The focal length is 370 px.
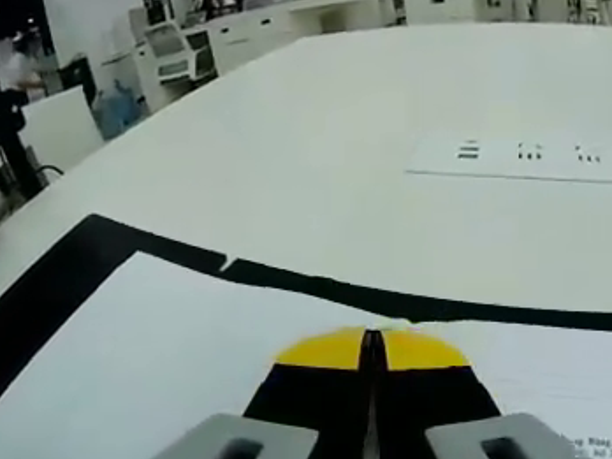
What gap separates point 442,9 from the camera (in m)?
1.62

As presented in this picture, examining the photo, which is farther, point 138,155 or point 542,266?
point 138,155

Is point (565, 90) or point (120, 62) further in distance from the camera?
point (120, 62)

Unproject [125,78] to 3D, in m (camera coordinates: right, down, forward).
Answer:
(-2.091, -1.579, 3.578)

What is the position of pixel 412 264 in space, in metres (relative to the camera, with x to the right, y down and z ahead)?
(0.048, 0.017, 0.165)

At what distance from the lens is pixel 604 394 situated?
78 mm

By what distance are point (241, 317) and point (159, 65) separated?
3266mm

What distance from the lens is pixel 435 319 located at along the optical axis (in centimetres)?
13.6

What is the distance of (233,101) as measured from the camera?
474mm

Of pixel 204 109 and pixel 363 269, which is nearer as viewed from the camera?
pixel 363 269

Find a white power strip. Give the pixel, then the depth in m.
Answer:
(588,157), 0.186 m

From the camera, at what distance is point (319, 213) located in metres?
0.22

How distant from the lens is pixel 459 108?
0.948 feet

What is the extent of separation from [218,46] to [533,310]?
2.74 m

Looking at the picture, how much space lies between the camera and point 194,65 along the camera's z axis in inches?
105.02

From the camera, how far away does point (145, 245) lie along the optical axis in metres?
0.24

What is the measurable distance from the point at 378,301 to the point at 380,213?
64 mm

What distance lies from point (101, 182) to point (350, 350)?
0.36 meters
